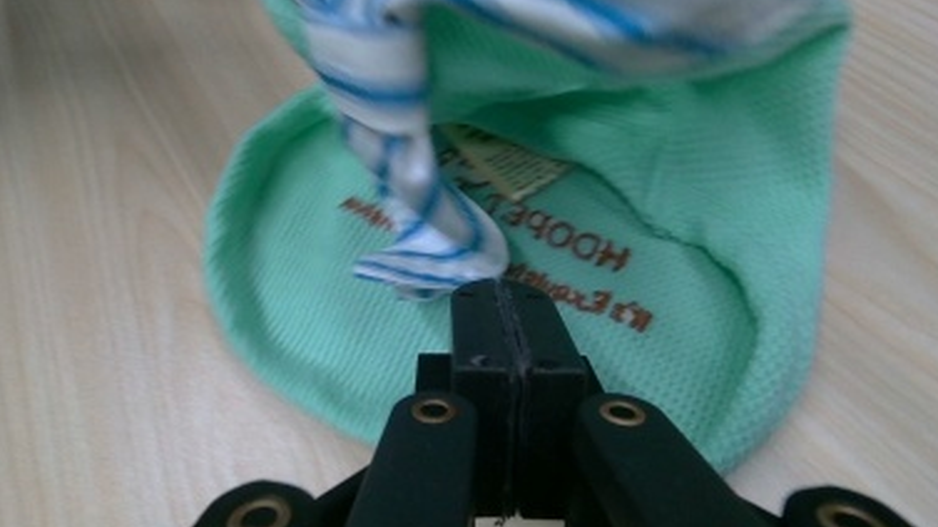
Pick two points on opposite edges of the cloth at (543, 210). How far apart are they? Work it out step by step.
Physical span ≈ 17.5 cm
Edge pixels: (220, 185), (825, 233)
Span in pixels = √((825 − 220)² + (233 − 185)²) = 607 px
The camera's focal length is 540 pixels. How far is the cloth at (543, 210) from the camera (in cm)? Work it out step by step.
Depth = focal length × physical span / span in pixels = 540 × 17.5 / 607 = 15.6 cm
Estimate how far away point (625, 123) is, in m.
0.15
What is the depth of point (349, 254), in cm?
16.0
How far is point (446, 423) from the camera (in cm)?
6.6
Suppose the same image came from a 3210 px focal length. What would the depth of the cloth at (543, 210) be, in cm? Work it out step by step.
Depth = focal length × physical span / span in pixels = 3210 × 17.5 / 607 = 92.5 cm
